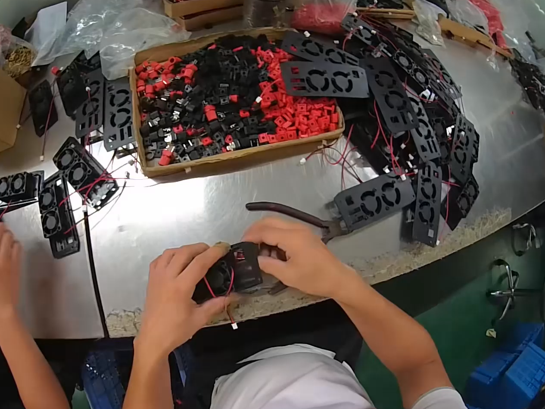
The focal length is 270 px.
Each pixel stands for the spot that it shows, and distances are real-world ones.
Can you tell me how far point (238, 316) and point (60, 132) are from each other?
442 millimetres

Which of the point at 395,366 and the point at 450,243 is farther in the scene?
the point at 450,243

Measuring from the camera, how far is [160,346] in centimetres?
24.6

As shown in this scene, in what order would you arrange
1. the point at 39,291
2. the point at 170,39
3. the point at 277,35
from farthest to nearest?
the point at 277,35 > the point at 170,39 > the point at 39,291

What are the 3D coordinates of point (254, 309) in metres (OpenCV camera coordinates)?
(-0.022, 0.144, 0.344)

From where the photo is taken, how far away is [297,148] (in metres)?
0.387

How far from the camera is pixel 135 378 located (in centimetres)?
24.7

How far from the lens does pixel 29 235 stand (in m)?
0.312

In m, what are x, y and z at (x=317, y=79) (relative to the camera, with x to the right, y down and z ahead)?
(0.072, -0.185, 0.361)

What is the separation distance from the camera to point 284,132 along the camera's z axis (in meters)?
0.379

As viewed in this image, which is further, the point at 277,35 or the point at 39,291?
the point at 277,35

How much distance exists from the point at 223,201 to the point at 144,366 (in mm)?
248

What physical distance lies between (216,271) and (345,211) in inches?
7.71

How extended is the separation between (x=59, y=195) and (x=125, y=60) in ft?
0.817

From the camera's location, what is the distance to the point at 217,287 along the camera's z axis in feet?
0.997

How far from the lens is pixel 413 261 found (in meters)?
0.393

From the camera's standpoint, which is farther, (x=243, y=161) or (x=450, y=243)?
(x=450, y=243)

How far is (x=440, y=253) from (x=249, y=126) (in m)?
0.396

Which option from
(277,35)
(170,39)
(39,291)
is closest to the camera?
(39,291)

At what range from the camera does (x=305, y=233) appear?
29.7 centimetres

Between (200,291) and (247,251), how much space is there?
0.246 feet

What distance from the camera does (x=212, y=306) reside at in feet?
0.965

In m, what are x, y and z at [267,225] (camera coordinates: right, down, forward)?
(-0.006, 0.025, 0.315)
